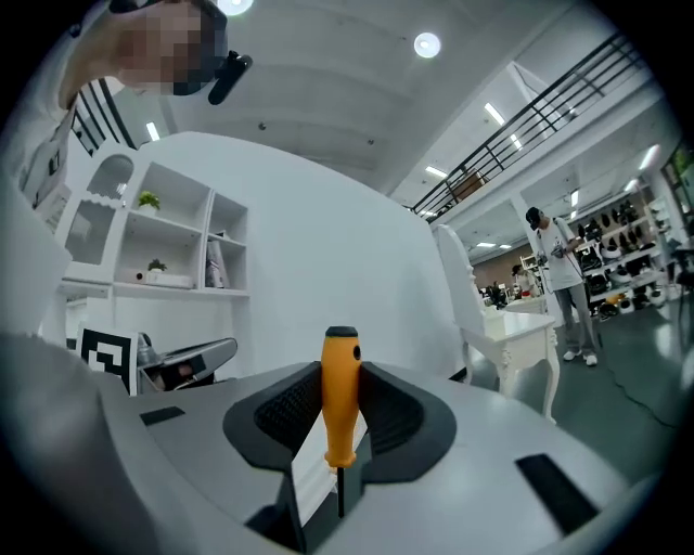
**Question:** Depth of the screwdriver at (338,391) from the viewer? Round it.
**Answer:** The picture puts the screwdriver at (338,391) at a depth of 10 centimeters.

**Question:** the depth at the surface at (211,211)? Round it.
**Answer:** Measured from the camera, the surface at (211,211) is 88 centimeters away.

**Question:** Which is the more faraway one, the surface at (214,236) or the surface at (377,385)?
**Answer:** Comparing the surface at (214,236) with the surface at (377,385), the object at greater depth is the surface at (214,236).

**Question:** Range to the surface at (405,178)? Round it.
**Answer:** The surface at (405,178) is at a depth of 465 centimeters.

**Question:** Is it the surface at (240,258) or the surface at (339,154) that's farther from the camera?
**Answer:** Of the surface at (240,258) and the surface at (339,154), the one farther from the camera is the surface at (339,154).

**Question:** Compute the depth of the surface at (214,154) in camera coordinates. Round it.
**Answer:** The surface at (214,154) is at a depth of 117 centimeters.

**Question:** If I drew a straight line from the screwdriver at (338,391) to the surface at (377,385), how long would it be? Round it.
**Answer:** The straight-line distance between the screwdriver at (338,391) and the surface at (377,385) is 3 centimeters.

